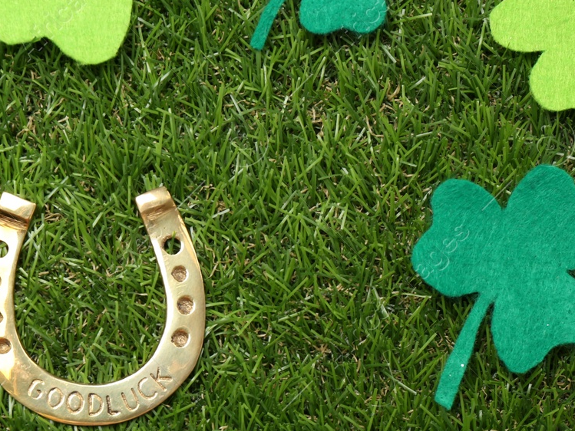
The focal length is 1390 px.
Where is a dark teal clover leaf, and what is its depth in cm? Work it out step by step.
Pixel: (514, 268)
Endpoints: (448, 407), (546, 164)
Size in pixels = √((546 − 448)² + (407 − 164)²) = 262 px
Real size ≈ 10.0 cm
Distance from the camera = focal length × real size ÷ size in pixels = 1390 × 10.0 ÷ 262 = 53.1 cm
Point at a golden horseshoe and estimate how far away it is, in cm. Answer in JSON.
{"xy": [84, 394], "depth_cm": 52.6}
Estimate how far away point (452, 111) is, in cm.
54.5
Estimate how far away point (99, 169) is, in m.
0.537
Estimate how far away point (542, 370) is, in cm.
53.6
